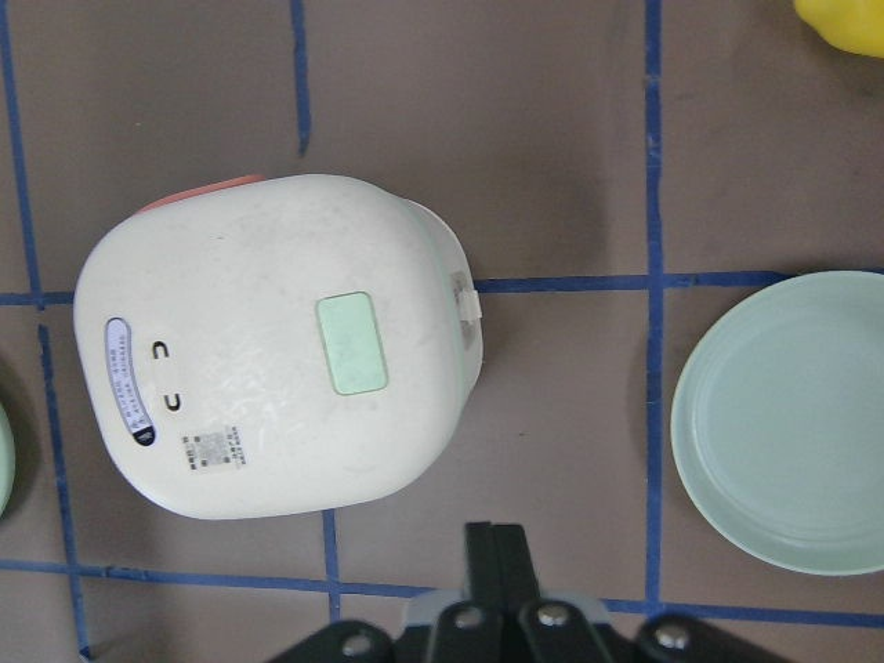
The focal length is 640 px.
Q: The green plate @ x=778, y=406 and the green button @ x=354, y=352: which is further from the camera?
A: the green plate
Q: Is the green button @ x=354, y=352 small enough across to fit a 0.04 m opening? Answer yes or no.
A: yes
Q: Give me the longest visible dimension of the green button @ x=354, y=352.
A: about 0.044 m
